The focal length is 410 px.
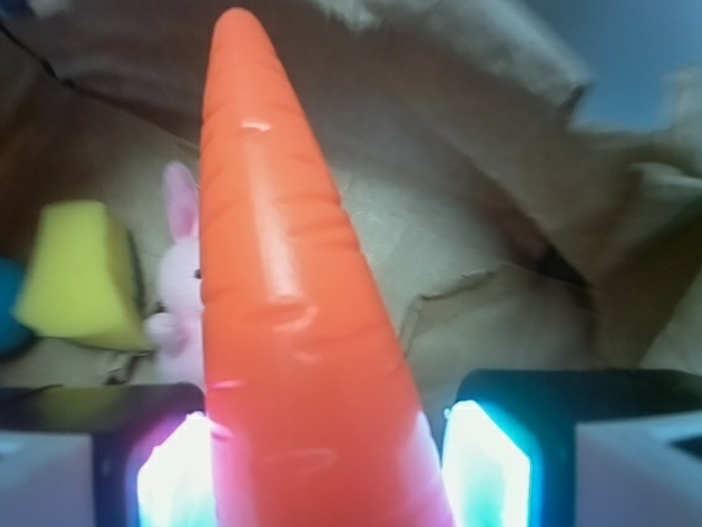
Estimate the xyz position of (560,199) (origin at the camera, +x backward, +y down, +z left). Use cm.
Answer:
(-13.0, -2.0, -6.6)

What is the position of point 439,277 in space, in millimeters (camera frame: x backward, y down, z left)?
(-187, 6, -40)

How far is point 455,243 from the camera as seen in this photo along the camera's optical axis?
0.191m

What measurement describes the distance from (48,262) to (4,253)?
2.25 inches

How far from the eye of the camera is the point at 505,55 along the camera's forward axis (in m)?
0.105

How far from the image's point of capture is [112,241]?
155mm

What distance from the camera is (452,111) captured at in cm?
13.7

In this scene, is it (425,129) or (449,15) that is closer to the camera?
(449,15)

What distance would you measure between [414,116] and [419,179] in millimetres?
38

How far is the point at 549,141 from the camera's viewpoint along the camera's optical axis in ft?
0.384

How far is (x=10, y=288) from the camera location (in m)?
0.144

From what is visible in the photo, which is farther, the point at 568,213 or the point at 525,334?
the point at 525,334

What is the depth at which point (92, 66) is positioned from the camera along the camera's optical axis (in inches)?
6.39

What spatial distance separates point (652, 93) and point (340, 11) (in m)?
0.190

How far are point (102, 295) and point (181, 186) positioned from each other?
2.21 inches

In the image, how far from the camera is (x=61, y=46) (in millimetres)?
144

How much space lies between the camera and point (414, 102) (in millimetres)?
149

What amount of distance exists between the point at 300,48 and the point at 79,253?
0.372 feet

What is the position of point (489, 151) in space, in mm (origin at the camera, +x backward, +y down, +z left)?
(-138, -37, -46)

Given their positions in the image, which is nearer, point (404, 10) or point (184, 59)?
point (404, 10)

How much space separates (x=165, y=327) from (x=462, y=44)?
13.9cm
